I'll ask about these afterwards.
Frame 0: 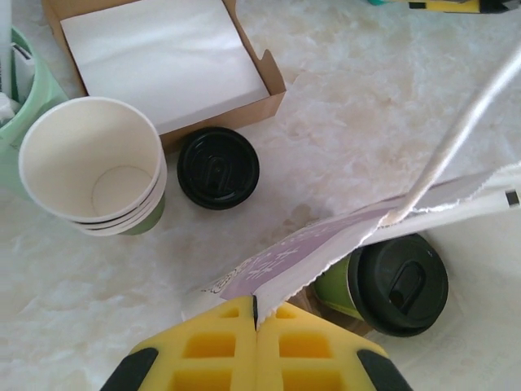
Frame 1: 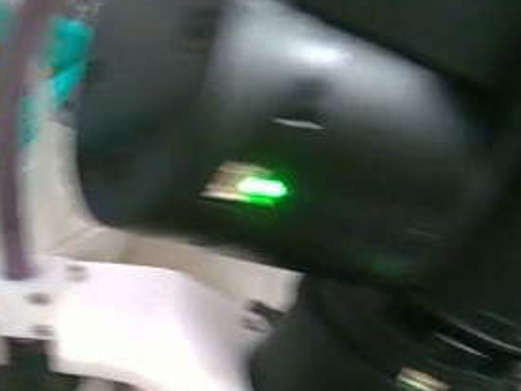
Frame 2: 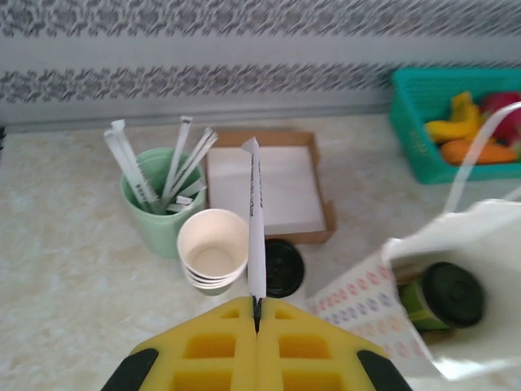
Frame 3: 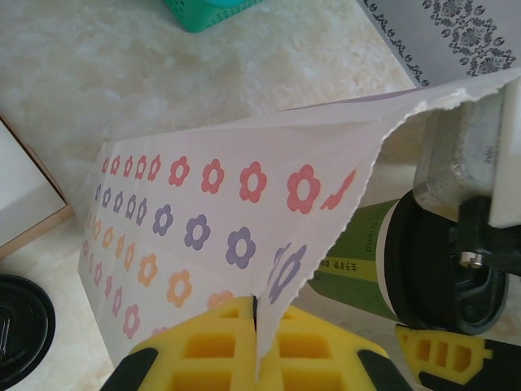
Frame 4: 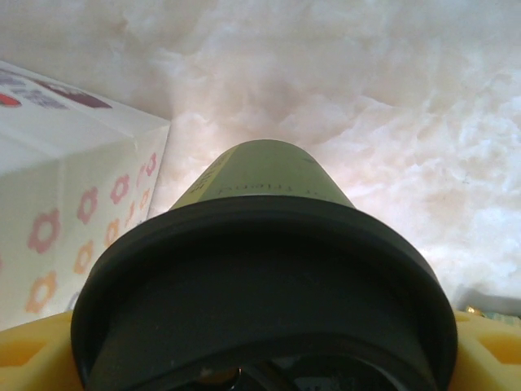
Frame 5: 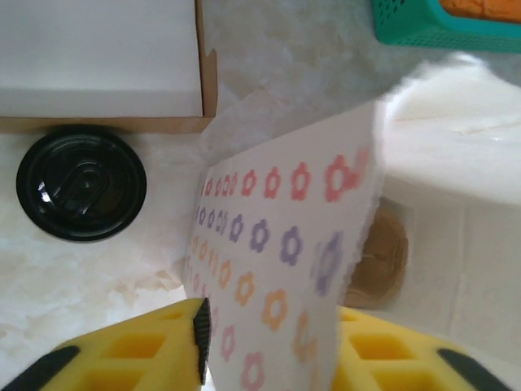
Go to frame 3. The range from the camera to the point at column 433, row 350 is 14.8 cm.
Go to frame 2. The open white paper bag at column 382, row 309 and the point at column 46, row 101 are 66.2 cm apart.
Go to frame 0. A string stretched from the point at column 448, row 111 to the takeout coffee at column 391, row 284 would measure 33.9 cm.
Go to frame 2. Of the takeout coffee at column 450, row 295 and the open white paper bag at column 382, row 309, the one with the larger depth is the takeout coffee.
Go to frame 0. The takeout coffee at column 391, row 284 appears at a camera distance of 25.0 cm.
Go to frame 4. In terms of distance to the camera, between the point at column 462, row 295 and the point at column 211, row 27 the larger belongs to the point at column 462, row 295.
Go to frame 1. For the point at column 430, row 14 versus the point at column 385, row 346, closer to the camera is the point at column 430, row 14.
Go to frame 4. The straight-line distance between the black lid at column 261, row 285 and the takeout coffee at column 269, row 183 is 3.1 cm.
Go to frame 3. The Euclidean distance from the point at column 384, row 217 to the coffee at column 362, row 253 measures 2.3 cm.
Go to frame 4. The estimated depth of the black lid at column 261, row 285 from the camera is 5.7 cm.
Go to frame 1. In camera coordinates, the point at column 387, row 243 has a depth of 12.8 cm.
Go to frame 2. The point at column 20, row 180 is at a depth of 55.4 cm.
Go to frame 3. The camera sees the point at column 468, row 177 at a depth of 8.6 cm.
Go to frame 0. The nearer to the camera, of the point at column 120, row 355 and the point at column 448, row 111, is the point at column 120, row 355.
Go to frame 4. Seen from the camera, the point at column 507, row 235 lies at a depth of 22.7 cm.
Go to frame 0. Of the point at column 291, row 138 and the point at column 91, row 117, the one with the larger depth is the point at column 291, row 138.
